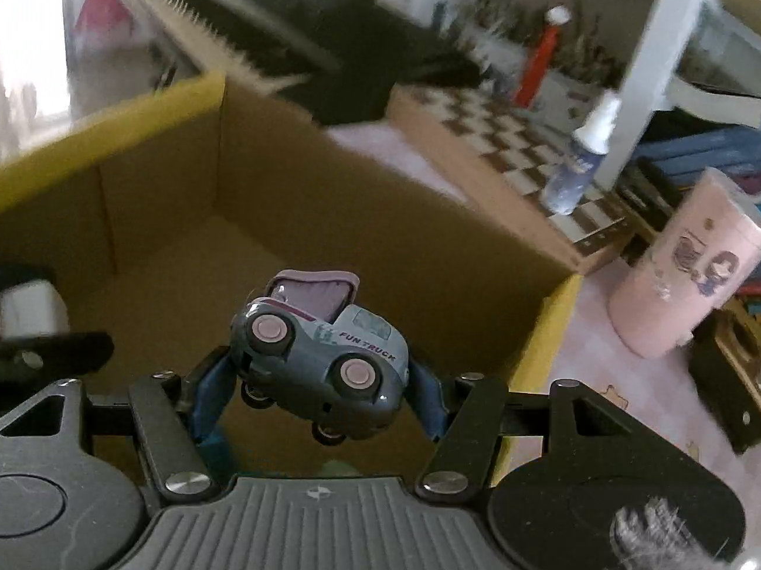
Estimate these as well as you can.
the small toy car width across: 52 mm
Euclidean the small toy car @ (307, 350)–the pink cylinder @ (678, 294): 335 mm
